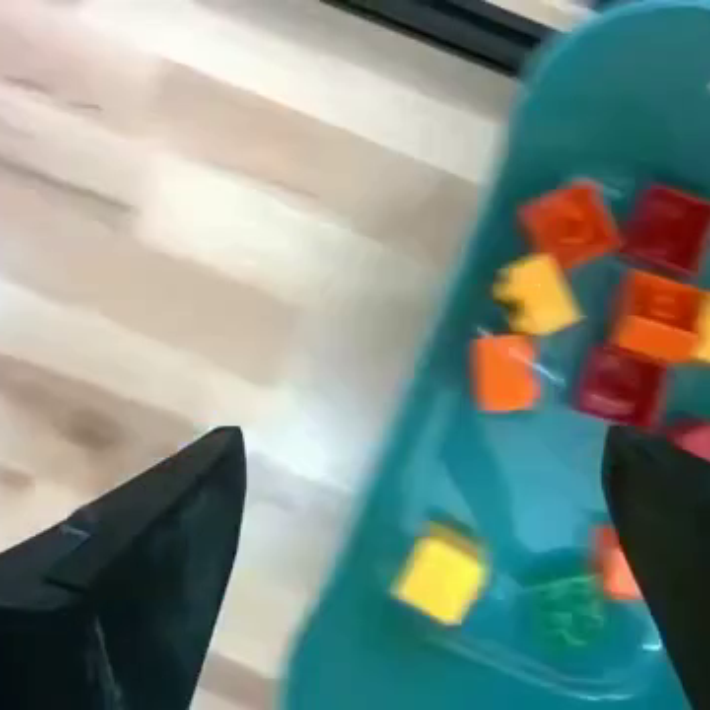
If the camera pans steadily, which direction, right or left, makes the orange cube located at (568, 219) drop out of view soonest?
Left
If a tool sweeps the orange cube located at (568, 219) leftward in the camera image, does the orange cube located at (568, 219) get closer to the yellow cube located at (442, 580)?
Yes
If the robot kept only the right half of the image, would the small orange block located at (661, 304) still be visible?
Yes
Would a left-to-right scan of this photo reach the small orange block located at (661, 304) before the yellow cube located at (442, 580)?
No
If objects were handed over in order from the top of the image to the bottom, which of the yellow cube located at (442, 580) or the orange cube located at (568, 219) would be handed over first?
The orange cube
